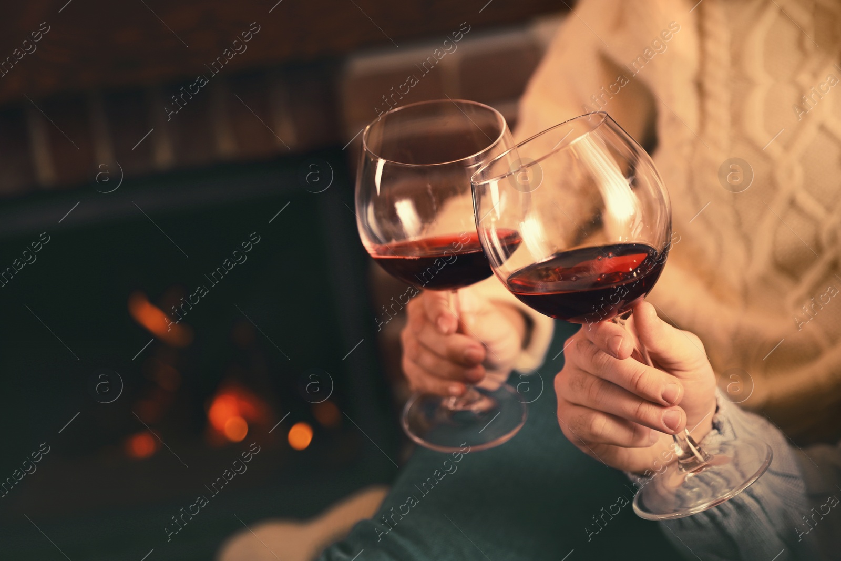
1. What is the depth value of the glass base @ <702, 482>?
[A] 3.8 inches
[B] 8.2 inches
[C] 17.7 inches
C
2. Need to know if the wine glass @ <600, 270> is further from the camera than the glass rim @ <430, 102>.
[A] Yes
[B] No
B
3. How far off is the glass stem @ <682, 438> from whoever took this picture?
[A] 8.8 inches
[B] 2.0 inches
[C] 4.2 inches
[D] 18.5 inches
D
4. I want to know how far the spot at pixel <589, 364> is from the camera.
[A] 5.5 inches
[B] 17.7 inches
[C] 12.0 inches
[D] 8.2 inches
B
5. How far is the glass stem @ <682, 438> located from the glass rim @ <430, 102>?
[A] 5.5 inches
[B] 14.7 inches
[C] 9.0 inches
C
